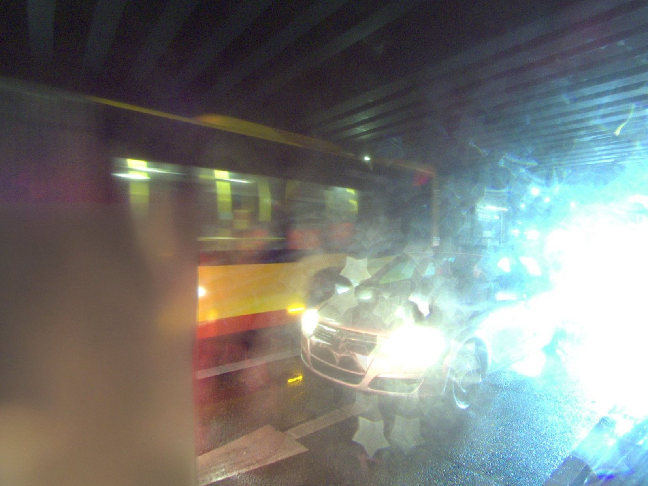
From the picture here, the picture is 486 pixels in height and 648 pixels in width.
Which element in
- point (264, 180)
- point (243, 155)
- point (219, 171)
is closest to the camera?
point (243, 155)

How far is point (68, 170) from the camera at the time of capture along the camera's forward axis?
149 inches

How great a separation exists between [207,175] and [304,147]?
4.84 ft

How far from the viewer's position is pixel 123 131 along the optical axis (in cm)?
403

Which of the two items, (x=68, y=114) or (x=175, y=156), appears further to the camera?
(x=175, y=156)

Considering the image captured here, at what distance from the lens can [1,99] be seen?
11.2 ft

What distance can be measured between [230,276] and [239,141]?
5.39ft

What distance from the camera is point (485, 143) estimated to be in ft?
56.5

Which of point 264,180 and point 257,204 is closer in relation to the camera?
point 257,204

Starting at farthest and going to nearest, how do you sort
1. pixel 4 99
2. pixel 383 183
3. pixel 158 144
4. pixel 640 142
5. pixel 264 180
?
pixel 640 142 → pixel 264 180 → pixel 383 183 → pixel 158 144 → pixel 4 99

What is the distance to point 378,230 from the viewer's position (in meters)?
7.60

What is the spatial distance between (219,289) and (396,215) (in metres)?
3.85

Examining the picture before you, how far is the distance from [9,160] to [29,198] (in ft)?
1.13

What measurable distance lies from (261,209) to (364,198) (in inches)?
72.0

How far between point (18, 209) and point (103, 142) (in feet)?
3.40

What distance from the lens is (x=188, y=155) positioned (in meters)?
4.77

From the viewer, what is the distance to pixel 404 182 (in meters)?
7.81

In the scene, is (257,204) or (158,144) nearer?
(158,144)

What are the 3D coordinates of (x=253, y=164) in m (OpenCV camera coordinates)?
(-0.93, -0.99, 5.25)

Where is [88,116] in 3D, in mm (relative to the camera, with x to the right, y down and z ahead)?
(-2335, -1206, 3890)

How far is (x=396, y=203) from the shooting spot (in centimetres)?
749

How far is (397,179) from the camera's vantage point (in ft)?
25.2

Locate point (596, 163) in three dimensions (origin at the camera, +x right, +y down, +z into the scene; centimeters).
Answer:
(1356, -382, 2048)
